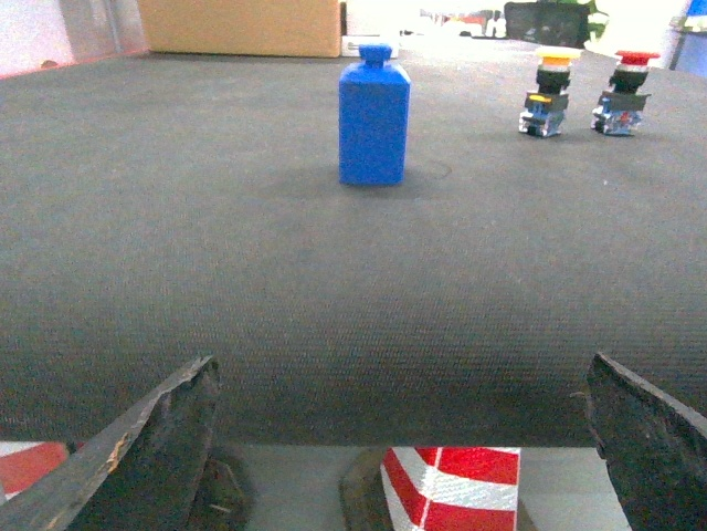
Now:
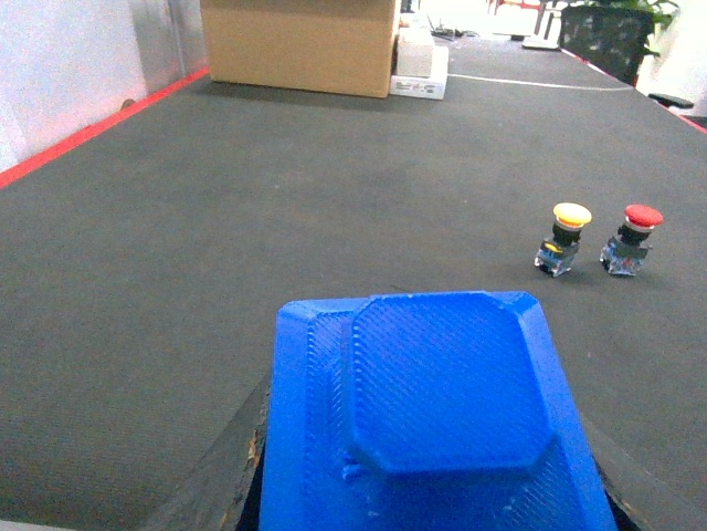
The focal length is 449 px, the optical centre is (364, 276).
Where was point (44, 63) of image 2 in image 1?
out of view
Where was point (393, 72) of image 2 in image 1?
[344, 33]
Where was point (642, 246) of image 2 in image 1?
[639, 93]
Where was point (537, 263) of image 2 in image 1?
[522, 129]
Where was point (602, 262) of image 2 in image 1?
[594, 128]
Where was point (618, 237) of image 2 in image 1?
[610, 89]
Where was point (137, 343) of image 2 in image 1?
[9, 196]
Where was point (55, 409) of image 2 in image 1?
out of view
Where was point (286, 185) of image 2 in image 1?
[227, 99]
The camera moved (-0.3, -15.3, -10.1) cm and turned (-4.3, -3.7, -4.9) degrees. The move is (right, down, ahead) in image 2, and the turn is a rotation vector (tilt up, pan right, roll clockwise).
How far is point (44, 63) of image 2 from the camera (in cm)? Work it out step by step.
Match in image 1: out of view, so can't triangulate
Depth by eye ≈ 73.0 cm
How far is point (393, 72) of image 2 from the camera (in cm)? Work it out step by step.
Match in image 1: (344, 33)
Lens distortion: small
With the camera's turn undone = (344, 33) rotated by (4.3, 3.7, 4.9) degrees = (396, -12)
Shift in y = -12 - 72 = -84 px
Pixels from centre = -12 - 276 = -288 px
Depth = (focal length · move down - pixels from centre · move ahead) / shift = (449 · (-15.3) - (-288) · (-10.1)) / (-84) = (-6869.7 - 2908.8) / (-84) = -9778.5 / (-84) = 116.4 cm
